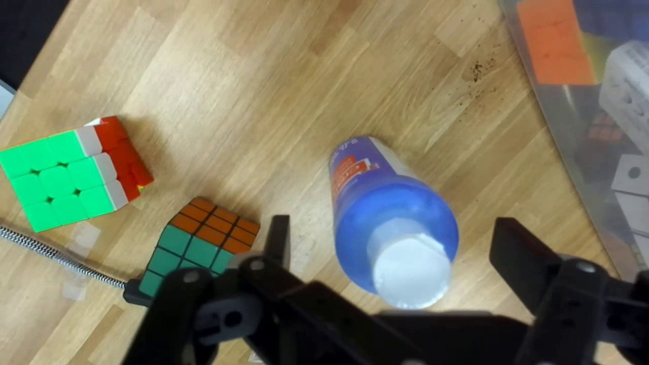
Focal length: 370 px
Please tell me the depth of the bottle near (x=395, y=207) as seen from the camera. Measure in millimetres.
136 millimetres
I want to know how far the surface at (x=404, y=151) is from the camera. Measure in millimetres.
275 millimetres
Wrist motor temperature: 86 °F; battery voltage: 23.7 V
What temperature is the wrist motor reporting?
The wrist motor is reporting 86 °F.
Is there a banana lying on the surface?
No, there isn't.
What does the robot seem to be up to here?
It seems to be reaching to grasp the blue bottle between its fingers.
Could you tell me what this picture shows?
A black robotic gripper is over a wooden surface with a blue bottle with a white cap, two puzzle cubes, a cable and a clear container of colourful items.
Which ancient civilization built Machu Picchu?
Machu Picchu was built by the Inca civilization.
